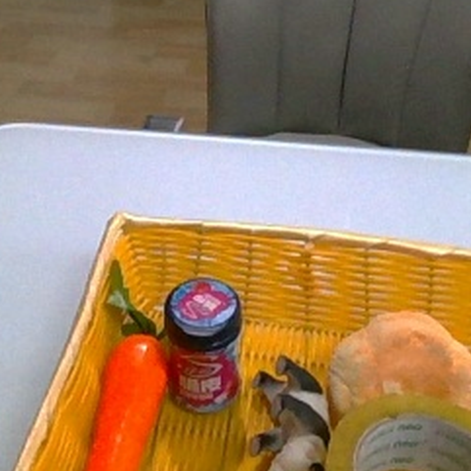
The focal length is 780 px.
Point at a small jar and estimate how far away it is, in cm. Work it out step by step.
Pixel: (204, 307)
Edge pixels: (203, 278), (203, 411)
Size in the image = 411 - 278 = 133 px
Actual size ≈ 8.6 cm
Distance from the camera = focal length * actual size / size in the image = 780 * 8.6 / 133 = 50.4 cm
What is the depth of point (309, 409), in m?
0.46
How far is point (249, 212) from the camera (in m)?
0.72
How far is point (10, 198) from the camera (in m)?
0.74
